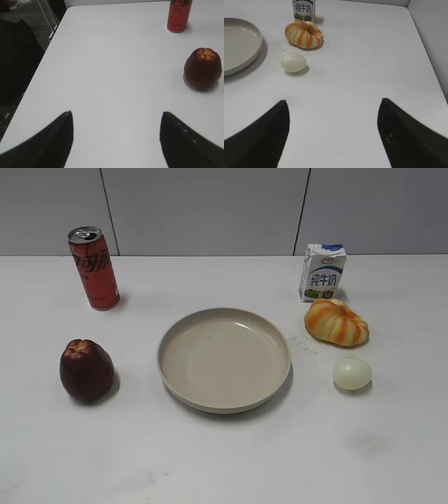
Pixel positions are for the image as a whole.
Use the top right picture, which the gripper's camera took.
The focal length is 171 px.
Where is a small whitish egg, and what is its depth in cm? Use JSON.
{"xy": [294, 62], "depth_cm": 39.4}
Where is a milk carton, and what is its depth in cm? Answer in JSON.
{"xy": [303, 9], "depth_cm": 50.4}
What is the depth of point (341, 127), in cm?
34.8
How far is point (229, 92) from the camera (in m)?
0.389
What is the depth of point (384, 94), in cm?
40.9
